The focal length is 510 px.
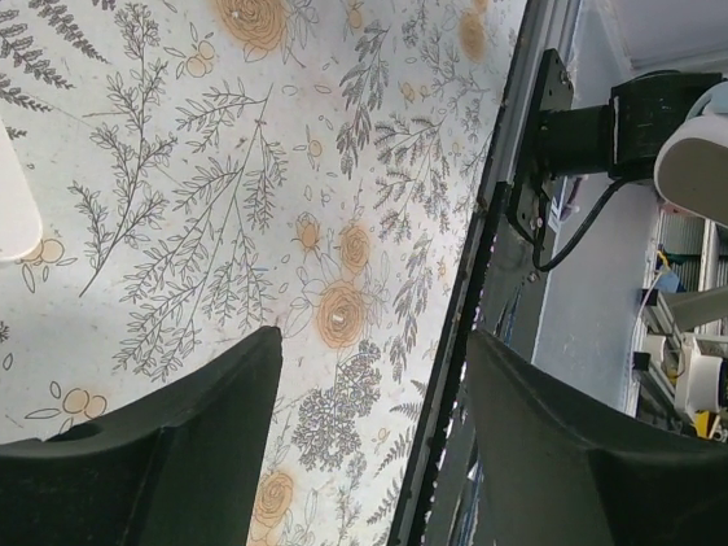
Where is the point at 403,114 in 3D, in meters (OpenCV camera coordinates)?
(0.027, -0.108, 0.343)

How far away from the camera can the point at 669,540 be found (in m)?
0.048

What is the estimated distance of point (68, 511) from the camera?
0.054 meters

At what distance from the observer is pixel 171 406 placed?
0.088 meters

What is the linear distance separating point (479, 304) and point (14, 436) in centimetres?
33.1

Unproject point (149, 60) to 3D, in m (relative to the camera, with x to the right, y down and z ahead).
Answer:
(-0.091, -0.090, 0.215)

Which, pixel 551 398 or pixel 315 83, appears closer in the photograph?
pixel 551 398

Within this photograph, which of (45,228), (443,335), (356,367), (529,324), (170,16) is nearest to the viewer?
(45,228)

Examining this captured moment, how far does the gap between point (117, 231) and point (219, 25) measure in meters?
0.109

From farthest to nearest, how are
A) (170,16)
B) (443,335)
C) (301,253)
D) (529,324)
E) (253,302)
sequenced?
(529,324) → (443,335) → (301,253) → (253,302) → (170,16)

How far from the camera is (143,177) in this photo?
0.215m

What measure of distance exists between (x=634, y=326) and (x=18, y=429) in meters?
0.834

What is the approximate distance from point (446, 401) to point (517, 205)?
7.32 inches

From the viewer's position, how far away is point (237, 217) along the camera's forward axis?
9.82 inches

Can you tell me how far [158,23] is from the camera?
217 millimetres

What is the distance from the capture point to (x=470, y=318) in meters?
0.422

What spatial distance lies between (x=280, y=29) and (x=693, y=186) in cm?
21.1

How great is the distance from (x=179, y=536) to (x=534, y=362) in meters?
0.482

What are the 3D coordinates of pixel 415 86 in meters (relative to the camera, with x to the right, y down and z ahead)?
(0.036, -0.131, 0.352)

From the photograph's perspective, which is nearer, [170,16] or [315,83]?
[170,16]

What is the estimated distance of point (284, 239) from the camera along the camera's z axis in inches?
10.68

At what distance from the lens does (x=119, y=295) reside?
20.9 cm

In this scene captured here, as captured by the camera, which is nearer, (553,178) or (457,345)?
(457,345)
